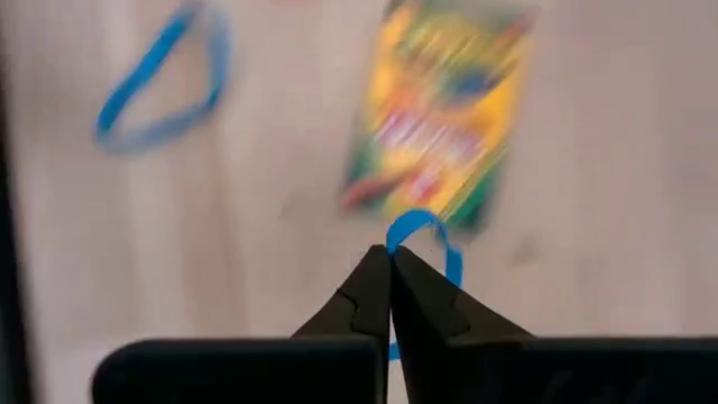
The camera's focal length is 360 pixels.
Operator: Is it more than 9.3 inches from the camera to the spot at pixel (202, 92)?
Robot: no
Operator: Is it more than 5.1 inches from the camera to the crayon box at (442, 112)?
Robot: yes
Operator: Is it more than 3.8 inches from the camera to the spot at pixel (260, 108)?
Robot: yes
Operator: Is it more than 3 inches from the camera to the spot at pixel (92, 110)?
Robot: yes
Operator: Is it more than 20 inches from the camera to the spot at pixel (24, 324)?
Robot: no
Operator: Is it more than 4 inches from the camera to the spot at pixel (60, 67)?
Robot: yes
